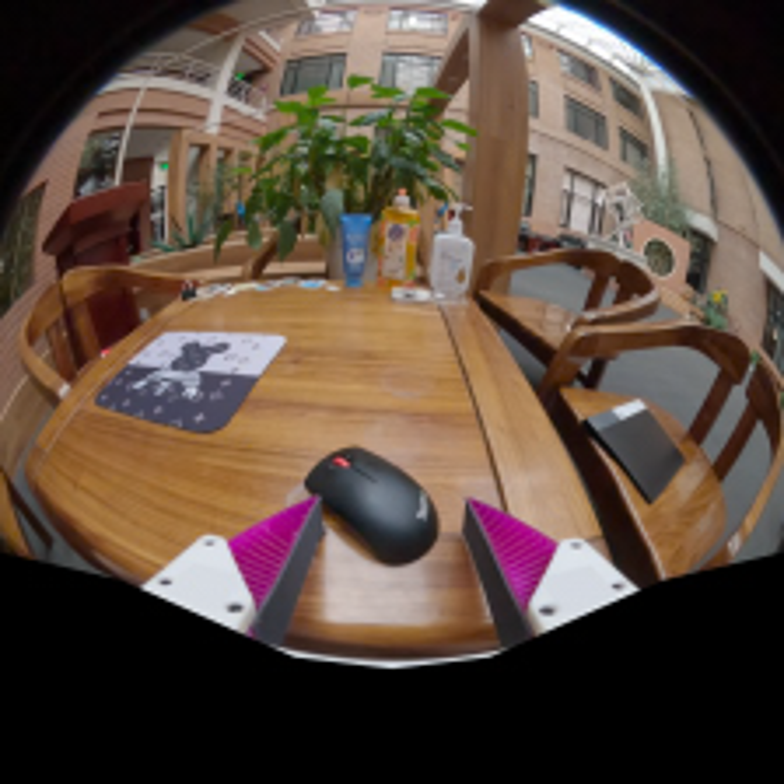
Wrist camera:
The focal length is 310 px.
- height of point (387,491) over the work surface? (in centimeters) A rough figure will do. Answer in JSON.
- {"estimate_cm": 3}
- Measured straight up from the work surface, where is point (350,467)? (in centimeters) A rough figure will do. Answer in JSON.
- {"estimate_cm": 3}
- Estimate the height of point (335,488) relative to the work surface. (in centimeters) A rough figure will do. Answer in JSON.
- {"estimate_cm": 2}
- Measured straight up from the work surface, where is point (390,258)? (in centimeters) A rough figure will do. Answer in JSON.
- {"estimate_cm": 7}
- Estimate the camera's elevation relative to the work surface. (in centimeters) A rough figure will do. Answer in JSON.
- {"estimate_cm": 19}
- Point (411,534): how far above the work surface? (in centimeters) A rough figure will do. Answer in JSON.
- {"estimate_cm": 2}
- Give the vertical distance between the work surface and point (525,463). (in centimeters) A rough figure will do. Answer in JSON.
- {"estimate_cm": 0}
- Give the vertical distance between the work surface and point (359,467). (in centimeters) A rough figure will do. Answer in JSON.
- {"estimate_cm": 3}
